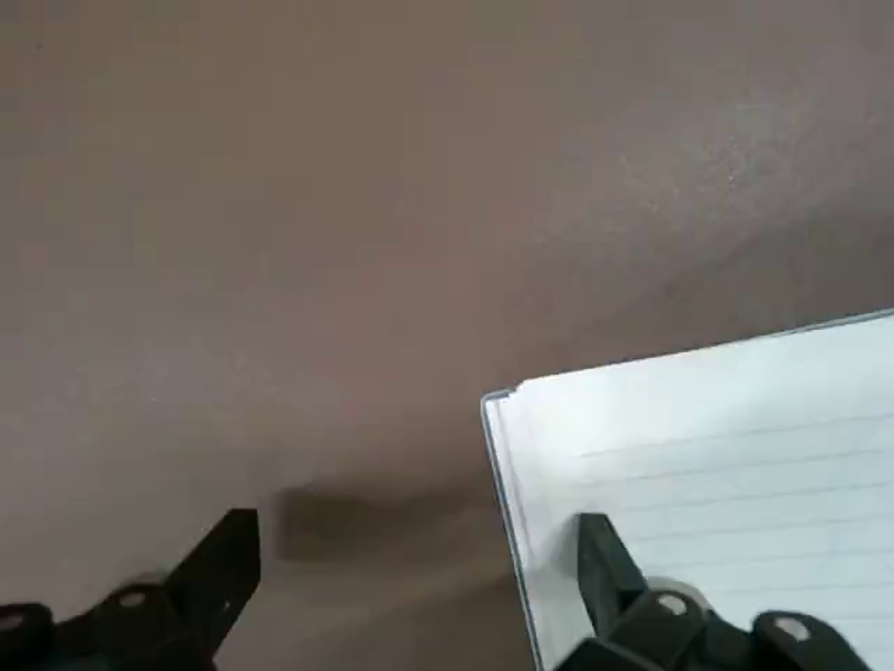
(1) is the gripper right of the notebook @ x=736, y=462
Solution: no
